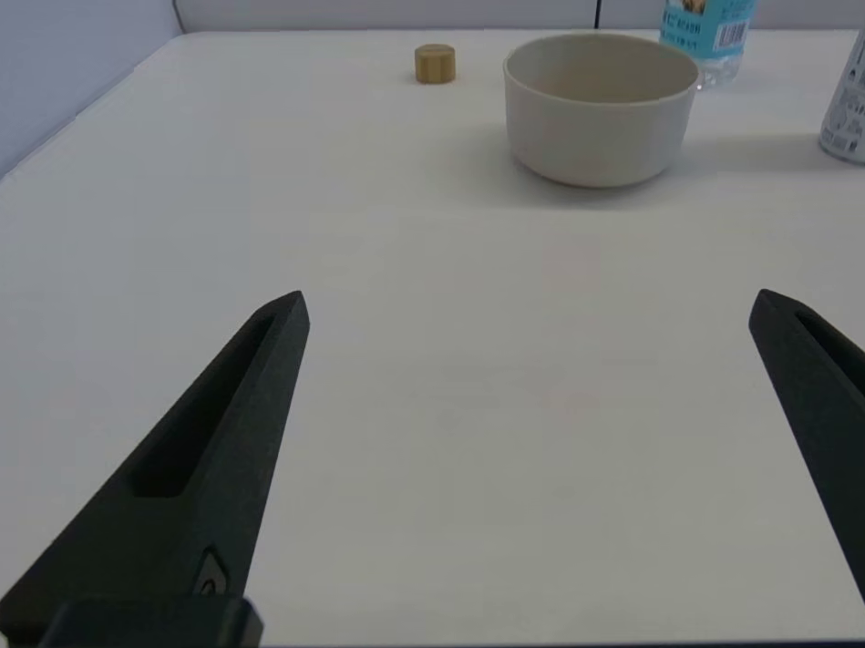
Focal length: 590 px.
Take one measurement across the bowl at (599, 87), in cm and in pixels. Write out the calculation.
Real size ≈ 10.2 cm
Opposite edges: (506, 109), (690, 109)
Size in pixels = 690 - 506 = 184 px
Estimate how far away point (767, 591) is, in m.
0.187
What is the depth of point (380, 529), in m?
0.209
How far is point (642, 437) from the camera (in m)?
0.230
